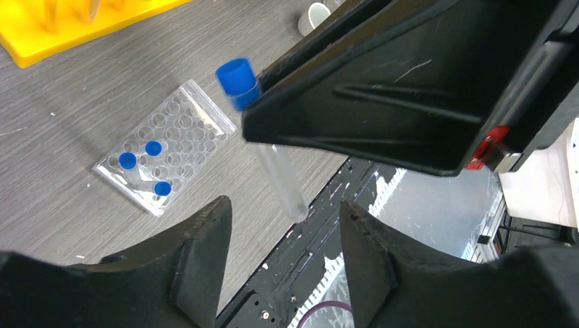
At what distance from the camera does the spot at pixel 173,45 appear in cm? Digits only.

34.8

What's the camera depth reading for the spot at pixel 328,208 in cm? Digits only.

49.3

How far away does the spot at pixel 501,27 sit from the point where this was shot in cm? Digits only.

8.9

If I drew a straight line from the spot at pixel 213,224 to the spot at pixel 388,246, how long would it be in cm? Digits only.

6.2

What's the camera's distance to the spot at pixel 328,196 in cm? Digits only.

49.4

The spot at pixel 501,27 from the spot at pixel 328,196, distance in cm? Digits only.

41.5

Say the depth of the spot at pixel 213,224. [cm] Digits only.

11.2

